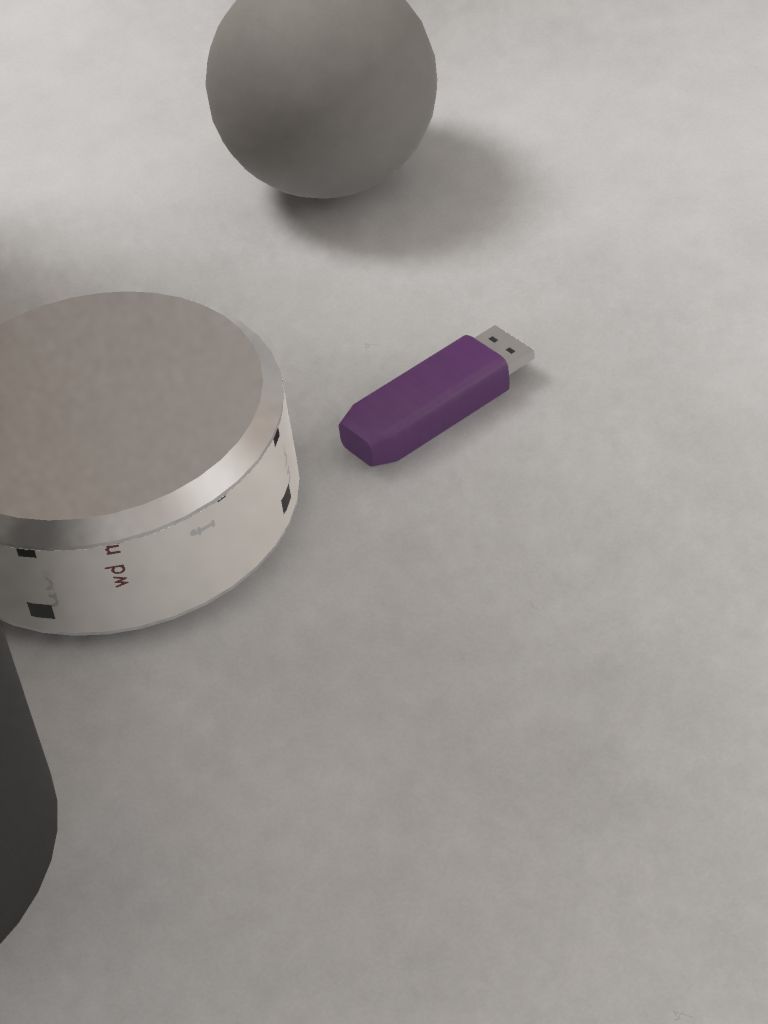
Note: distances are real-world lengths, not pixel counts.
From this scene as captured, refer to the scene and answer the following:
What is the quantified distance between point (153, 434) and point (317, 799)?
8.9 cm

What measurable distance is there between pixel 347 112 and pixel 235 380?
100 mm

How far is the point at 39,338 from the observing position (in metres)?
0.49

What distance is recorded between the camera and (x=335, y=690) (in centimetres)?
44.9

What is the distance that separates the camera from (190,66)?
635 millimetres

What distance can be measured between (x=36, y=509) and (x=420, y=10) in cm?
26.2

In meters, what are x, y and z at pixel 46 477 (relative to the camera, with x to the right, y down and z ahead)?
(-0.072, -0.007, 0.455)

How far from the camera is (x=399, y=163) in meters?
0.56

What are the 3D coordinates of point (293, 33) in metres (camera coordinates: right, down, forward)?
(-0.023, -0.120, 0.535)

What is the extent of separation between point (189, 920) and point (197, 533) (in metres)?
0.09

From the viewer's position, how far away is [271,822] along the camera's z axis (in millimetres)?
426

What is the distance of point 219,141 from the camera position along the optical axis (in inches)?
23.80

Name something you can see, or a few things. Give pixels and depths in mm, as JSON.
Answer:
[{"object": "ball", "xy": [321, 91], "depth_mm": 535}]

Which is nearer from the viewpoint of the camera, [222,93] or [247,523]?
[247,523]

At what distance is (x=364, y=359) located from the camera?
0.53m

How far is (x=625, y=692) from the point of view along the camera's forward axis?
0.44 metres

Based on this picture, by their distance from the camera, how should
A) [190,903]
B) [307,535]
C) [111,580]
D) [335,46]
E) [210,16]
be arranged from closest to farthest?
[190,903] → [111,580] → [307,535] → [335,46] → [210,16]

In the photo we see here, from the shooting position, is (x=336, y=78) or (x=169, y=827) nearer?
(x=169, y=827)
